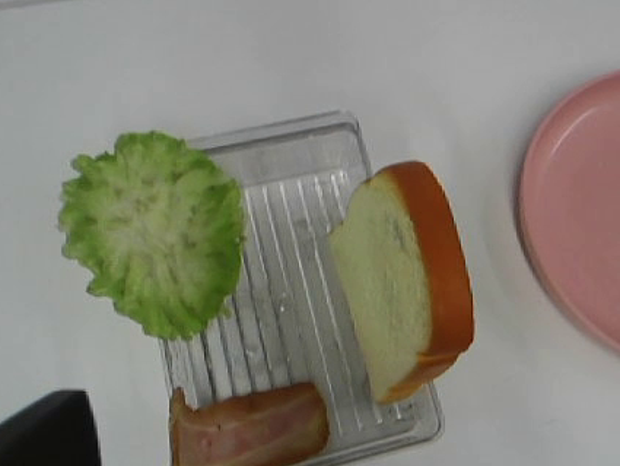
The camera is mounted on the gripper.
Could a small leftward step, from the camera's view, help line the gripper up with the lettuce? yes
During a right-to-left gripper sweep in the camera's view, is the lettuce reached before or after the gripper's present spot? after
